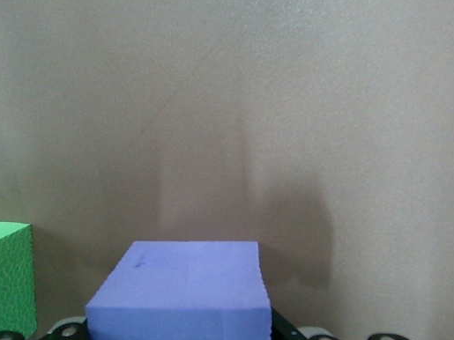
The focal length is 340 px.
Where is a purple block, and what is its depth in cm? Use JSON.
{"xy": [180, 315], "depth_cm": 11.0}
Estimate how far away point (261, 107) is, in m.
0.150
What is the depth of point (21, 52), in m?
0.157
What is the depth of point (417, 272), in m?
0.155
